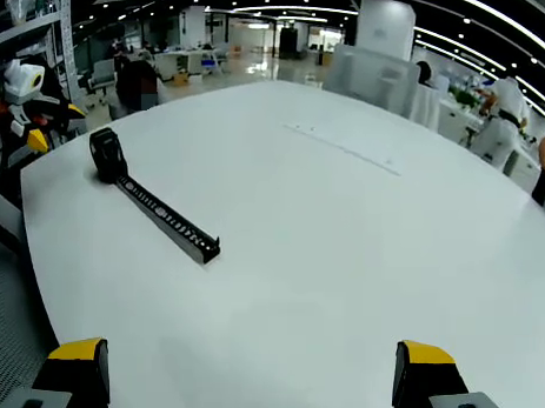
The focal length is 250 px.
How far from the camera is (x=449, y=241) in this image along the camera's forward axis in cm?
32.4

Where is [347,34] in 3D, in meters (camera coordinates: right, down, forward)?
(1.698, -3.686, 4.338)

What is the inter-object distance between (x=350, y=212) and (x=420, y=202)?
0.536ft

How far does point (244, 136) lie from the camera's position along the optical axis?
1.678 ft

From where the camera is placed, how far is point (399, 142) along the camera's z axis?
609 mm

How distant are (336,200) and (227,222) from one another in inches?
6.53

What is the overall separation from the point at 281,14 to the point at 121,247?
6.775 metres

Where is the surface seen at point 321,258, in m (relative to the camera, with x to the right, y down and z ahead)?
(0.057, 0.062, 0.279)

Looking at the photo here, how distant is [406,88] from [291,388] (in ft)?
3.984

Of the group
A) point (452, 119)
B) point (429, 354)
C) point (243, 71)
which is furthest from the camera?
point (243, 71)

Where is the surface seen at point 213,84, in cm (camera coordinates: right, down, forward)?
(-97.2, -209.4, 388.1)

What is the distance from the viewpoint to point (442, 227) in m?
0.350

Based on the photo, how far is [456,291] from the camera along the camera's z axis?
0.253 metres

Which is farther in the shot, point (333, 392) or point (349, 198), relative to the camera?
point (349, 198)

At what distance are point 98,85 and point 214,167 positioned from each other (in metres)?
4.920

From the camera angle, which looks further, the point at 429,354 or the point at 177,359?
the point at 177,359

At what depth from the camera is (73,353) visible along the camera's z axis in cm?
5.4

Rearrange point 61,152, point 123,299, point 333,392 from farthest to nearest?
point 61,152, point 123,299, point 333,392

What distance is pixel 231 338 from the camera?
196 millimetres

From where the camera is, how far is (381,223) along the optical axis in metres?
0.337

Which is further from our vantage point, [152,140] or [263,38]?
[263,38]

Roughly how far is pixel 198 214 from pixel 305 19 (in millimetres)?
6576

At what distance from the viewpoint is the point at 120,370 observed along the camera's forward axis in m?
0.150
